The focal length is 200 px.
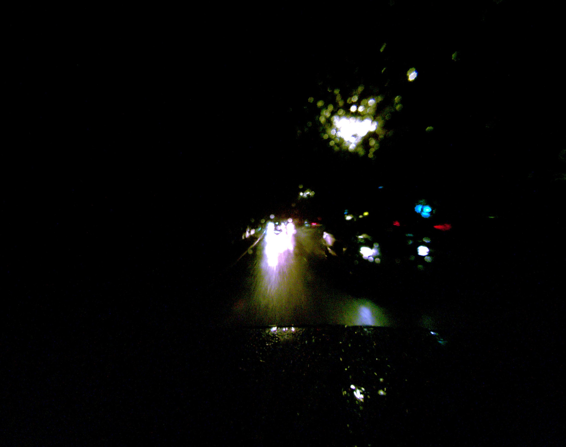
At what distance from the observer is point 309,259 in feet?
28.6

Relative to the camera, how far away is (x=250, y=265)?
785 cm

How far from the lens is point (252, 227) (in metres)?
22.7

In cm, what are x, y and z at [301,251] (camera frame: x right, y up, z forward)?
(99, -145, 1113)

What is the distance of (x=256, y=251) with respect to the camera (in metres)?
11.7

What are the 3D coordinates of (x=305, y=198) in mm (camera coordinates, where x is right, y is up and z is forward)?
(5796, 7220, 53861)

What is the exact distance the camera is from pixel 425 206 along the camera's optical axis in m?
23.0

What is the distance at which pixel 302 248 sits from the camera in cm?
1237

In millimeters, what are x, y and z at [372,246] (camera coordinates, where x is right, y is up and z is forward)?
(2473, -593, 5538)

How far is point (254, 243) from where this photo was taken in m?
15.0

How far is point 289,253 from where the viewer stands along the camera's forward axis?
10.7 metres

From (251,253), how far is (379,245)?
23.6ft

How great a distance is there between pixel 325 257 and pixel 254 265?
329 centimetres

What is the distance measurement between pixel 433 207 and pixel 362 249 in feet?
74.1

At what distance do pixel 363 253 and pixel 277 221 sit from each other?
27.0 metres

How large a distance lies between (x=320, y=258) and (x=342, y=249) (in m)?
2.79

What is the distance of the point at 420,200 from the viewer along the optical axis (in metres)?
23.2
